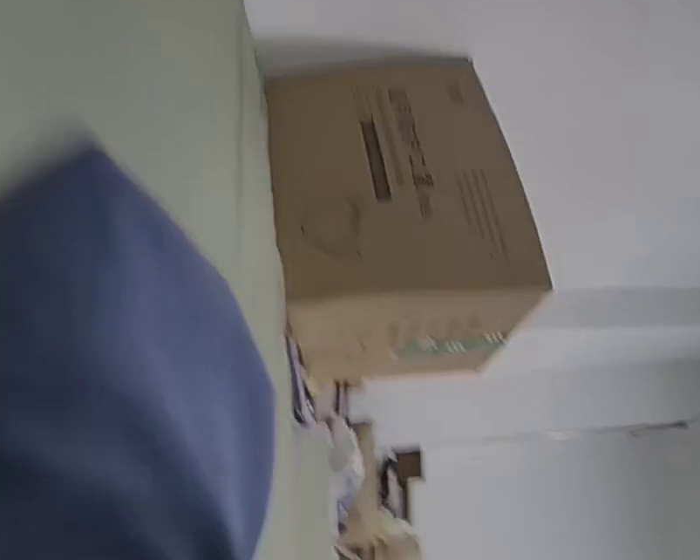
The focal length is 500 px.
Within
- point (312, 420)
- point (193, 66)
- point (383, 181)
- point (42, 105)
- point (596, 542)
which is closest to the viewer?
point (42, 105)

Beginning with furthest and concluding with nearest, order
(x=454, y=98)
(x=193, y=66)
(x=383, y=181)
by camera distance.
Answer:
1. (x=454, y=98)
2. (x=383, y=181)
3. (x=193, y=66)

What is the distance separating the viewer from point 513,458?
122.86 inches

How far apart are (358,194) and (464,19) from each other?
50.3cm

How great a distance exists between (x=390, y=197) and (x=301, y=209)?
168 millimetres

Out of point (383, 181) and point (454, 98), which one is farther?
point (454, 98)

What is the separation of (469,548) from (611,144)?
255.4cm

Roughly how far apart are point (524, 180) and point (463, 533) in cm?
231.3

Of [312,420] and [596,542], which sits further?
[596,542]

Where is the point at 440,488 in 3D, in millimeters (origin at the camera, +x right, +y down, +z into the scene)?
(633, 1302, 3015)

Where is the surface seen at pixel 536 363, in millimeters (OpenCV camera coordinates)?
(1229, 475, 3120)

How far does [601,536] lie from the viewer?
2938 mm

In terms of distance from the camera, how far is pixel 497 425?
3155mm

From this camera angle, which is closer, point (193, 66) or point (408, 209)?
point (193, 66)

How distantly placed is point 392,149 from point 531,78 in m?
0.513

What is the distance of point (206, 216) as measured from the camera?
0.294m

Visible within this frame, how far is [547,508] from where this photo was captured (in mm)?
3002

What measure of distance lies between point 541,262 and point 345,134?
454 mm

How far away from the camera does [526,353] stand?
9.505 feet

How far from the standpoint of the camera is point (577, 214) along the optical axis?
6.060ft

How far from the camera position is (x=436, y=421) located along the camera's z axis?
314.3cm

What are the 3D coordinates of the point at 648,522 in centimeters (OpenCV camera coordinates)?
(230.5, 154.4, 299.5)

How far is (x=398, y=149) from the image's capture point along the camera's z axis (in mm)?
1007
